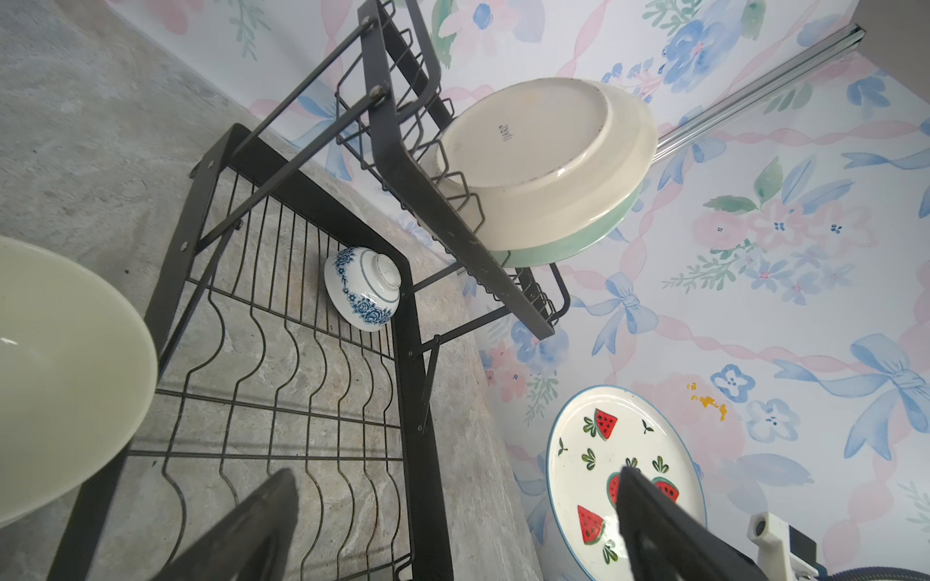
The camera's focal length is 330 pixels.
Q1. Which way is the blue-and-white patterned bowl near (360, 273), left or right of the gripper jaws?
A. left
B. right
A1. A

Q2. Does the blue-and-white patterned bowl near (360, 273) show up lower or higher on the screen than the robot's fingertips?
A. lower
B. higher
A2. B

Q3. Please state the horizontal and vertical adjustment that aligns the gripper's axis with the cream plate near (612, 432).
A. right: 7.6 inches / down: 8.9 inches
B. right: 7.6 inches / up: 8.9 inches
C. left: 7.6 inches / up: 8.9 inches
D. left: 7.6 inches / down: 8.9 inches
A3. A

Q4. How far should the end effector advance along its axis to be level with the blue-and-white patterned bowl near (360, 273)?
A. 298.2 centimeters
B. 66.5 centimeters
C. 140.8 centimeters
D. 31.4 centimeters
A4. D

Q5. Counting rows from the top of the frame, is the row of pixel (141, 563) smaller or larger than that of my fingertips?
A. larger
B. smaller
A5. A

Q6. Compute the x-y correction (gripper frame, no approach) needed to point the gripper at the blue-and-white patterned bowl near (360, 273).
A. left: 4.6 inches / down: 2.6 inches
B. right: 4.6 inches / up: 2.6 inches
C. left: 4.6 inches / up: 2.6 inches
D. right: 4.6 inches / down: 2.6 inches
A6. A

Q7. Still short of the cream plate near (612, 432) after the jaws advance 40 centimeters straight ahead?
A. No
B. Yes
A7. A

